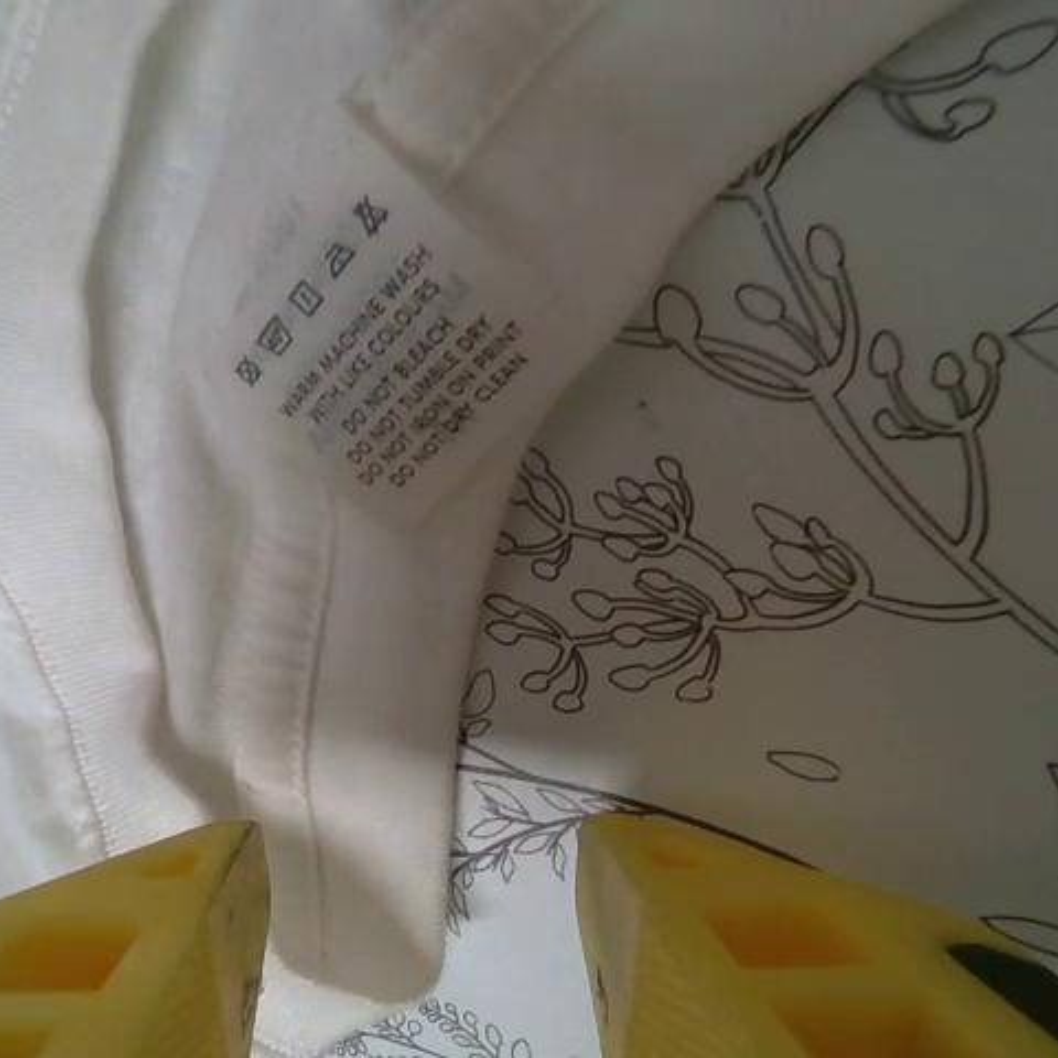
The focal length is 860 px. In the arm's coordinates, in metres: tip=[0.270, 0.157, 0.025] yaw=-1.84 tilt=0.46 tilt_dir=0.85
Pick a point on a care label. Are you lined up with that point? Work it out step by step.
Care label: pixel (389, 336)
Spot straight below the gripper: (464, 797)
Error right in the image: about -0.003 m
Error up in the image: about 0.055 m
Image right, in the arm's axes = (cos(yaw), sin(yaw)) = (cos(-1.84), sin(-1.84)) = (-0.266, -0.964)
Image up, in the arm's axes = (-sin(yaw), cos(yaw)) = (0.964, -0.266)
Move = error right * image right + error up * image up = -0.003 * (-0.266, -0.964) + 0.055 * (0.964, -0.266) = (0.054, -0.012) m
Goal = tip + move = (0.270, 0.157) + (0.054, -0.012) = (0.324, 0.145) m
Distance to move = sqrt(0.054^2 + (-0.012)^2) = 0.055 m
Lined up (within 0.02 m)? 0.055 >= 0.02, so no
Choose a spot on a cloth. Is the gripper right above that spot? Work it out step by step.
Cloth: pixel (36, 622)
Spot straight below the gripper: (464, 797)
Error right in the image: about -0.066 m
Error up in the image: about 0.014 m
Image right, in the arm's axes = (cos(yaw), sin(yaw)) = (cos(-1.84), sin(-1.84)) = (-0.266, -0.964)
Image up, in the arm's axes = (-sin(yaw), cos(yaw)) = (0.964, -0.266)
Move = error right * image right + error up * image up = -0.066 * (-0.266, -0.964) + 0.014 * (0.964, -0.266) = (0.031, 0.060) m
Goal = tip + move = (0.270, 0.157) + (0.031, 0.060) = (0.301, 0.217) m
Distance to move = sqrt(0.031^2 + 0.060^2) = 0.068 m
Lined up (within 0.02 m)? 0.068 >= 0.02, so no
